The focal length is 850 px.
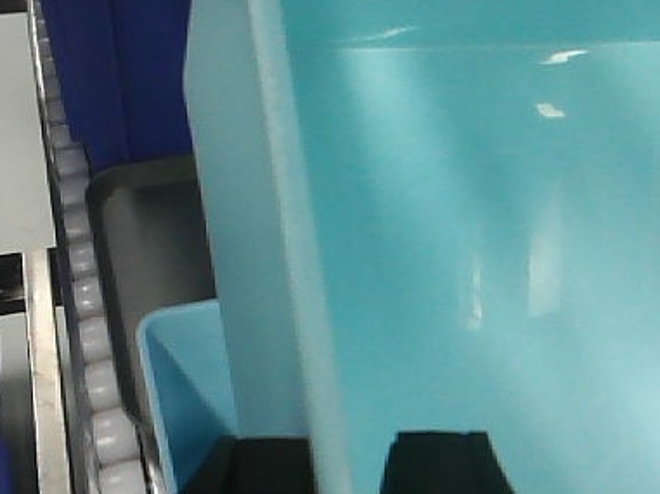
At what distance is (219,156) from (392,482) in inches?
4.49

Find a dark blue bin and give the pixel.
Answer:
(116, 23)

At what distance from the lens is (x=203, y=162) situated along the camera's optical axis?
22.1 centimetres

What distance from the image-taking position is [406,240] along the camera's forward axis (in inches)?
9.11

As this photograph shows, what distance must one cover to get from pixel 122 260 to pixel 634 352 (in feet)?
1.447

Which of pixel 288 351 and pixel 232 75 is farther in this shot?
pixel 232 75

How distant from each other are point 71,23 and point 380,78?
386 mm

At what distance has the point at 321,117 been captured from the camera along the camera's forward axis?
9.54 inches

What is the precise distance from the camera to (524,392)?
22.1cm

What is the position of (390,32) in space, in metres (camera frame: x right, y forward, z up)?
(0.017, 0.246, 0.062)

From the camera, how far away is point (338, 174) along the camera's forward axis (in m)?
0.234

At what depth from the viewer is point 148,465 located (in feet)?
1.617

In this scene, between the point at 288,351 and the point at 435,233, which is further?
the point at 435,233

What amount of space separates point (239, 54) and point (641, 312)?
13.6 centimetres

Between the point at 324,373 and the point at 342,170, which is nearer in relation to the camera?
the point at 324,373

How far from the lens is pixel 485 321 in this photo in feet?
0.741

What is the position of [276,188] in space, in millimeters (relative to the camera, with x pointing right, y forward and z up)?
(-8, 129, 9)

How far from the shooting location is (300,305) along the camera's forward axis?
119 mm
